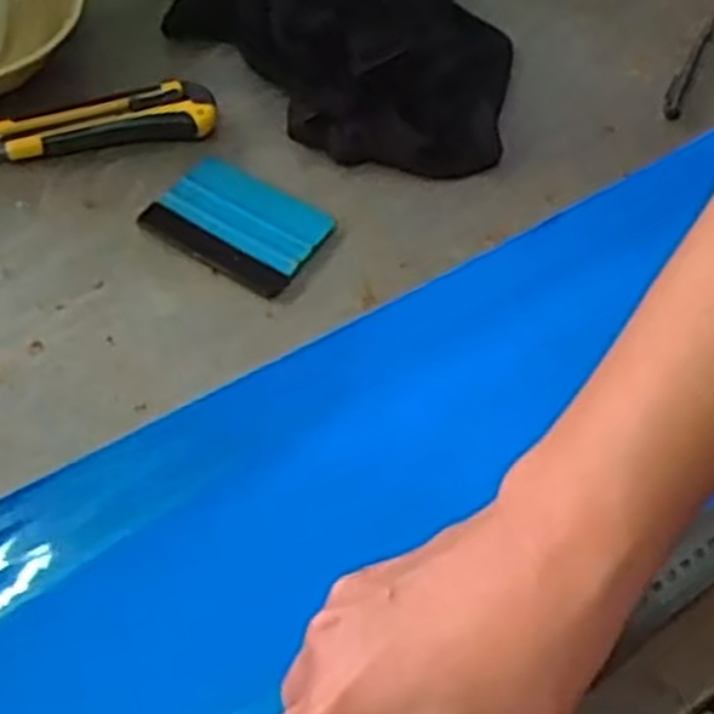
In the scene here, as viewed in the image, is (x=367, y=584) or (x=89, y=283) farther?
(x=89, y=283)

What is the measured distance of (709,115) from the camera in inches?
25.99

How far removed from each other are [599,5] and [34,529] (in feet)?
1.85

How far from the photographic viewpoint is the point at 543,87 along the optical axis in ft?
2.20

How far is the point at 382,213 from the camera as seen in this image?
59.4 centimetres

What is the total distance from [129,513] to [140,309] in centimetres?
12.4

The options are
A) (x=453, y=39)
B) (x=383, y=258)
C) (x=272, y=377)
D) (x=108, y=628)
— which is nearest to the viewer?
(x=108, y=628)

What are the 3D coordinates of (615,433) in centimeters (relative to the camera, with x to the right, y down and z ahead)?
(8.0, 2.4, 30.4)

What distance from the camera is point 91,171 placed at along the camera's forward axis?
58.7cm

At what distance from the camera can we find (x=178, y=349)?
0.52m

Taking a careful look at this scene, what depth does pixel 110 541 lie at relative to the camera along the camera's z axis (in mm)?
460

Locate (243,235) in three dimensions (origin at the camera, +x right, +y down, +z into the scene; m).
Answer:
(-0.067, -0.071, 0.562)

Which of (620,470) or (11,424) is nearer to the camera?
(620,470)

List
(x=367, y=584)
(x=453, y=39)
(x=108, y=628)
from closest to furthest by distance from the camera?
(x=367, y=584) → (x=108, y=628) → (x=453, y=39)

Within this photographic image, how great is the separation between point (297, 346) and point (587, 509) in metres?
0.26

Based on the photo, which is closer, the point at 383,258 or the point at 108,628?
the point at 108,628

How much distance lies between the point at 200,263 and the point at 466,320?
15.7 centimetres

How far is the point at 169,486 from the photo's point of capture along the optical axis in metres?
0.47

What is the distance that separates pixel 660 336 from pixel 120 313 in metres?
0.32

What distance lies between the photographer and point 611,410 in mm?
307

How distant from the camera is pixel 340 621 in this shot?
0.34 metres

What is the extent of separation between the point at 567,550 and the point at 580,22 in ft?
1.75

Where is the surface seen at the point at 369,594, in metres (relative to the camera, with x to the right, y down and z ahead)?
(0.004, 0.082, 0.339)
